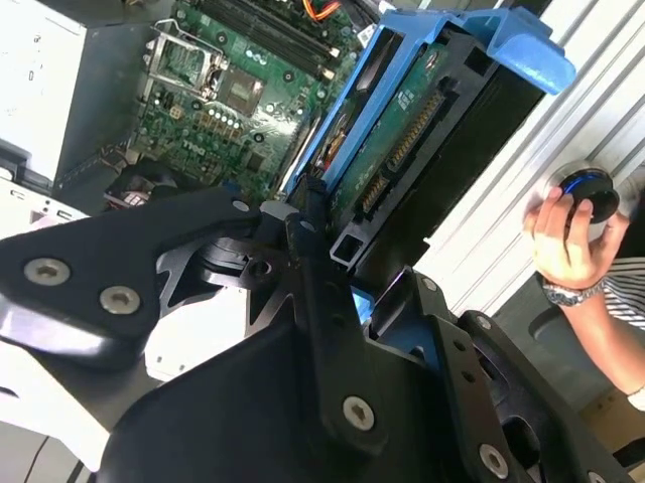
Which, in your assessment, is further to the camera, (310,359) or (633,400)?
(633,400)

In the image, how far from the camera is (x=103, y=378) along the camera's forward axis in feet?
0.208

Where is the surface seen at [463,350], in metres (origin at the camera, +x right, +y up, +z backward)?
(0.033, -0.026, -0.093)

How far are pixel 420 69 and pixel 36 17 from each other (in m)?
0.281

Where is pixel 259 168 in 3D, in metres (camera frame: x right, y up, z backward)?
(-0.071, 0.083, -0.469)

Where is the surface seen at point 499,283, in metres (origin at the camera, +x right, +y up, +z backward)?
(0.255, -0.062, -0.568)

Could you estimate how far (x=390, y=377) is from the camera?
0.082m

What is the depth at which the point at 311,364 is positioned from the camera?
0.226 feet

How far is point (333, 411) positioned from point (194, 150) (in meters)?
0.443

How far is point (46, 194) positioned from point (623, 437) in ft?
7.911

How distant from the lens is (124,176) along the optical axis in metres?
0.371

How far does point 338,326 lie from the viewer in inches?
3.12

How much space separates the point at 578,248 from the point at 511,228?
0.091 metres

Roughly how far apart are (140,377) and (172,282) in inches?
1.24

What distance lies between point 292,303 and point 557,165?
0.495 meters

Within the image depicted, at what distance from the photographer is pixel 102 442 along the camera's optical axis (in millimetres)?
58

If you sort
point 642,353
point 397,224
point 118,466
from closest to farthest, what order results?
1. point 118,466
2. point 397,224
3. point 642,353

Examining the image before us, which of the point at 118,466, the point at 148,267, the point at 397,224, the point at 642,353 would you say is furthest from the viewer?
the point at 642,353

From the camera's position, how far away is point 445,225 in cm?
52.3

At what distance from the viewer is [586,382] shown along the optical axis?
6.457 ft

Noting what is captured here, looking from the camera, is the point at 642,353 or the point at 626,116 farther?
the point at 642,353

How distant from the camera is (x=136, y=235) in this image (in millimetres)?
82
